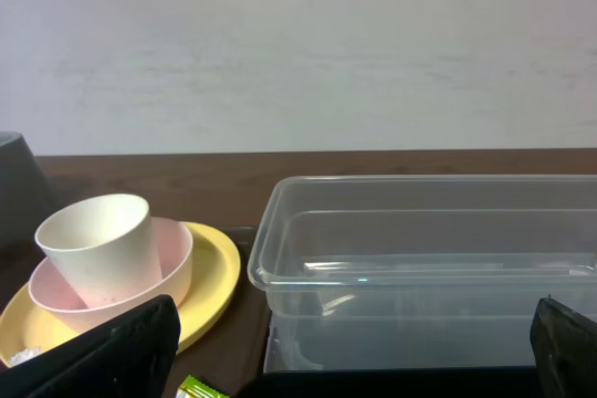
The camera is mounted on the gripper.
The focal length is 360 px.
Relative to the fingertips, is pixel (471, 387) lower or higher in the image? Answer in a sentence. In the image, pixel (471, 387) appears lower than the fingertips.
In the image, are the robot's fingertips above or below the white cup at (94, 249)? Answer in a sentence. In the image, the robot's fingertips are below the white cup at (94, 249).
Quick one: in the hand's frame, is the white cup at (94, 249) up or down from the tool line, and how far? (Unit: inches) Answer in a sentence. The TCP, moving up or down in the end effector's frame to center on the white cup at (94, 249), needs to go 2.5in down.
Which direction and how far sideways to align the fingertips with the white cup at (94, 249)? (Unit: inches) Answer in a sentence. For the fingers to line up with the white cup at (94, 249), the hand should shift 7.0in to the left.
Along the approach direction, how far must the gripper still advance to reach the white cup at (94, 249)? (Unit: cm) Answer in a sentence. Along the gripper's pointing direction, the white cup at (94, 249) lies ahead of the fingertips by 13.5cm.
